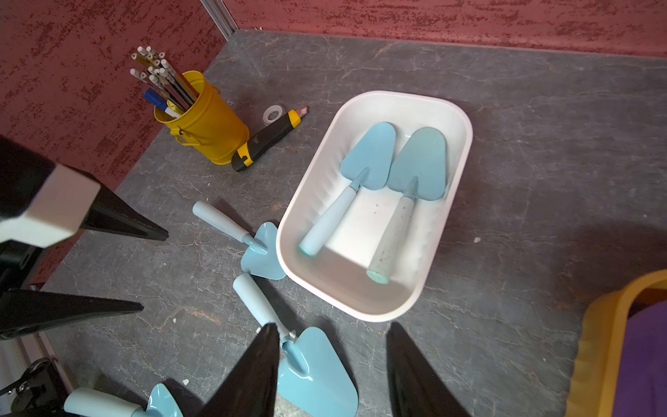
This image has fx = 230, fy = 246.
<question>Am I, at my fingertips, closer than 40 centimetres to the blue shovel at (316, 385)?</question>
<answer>Yes</answer>
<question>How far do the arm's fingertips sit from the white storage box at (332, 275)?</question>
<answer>Something like 20.8 centimetres.</answer>
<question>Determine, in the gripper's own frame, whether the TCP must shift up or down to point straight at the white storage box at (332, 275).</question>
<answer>Shift down.</answer>
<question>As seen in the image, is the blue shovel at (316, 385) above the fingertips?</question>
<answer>No.</answer>
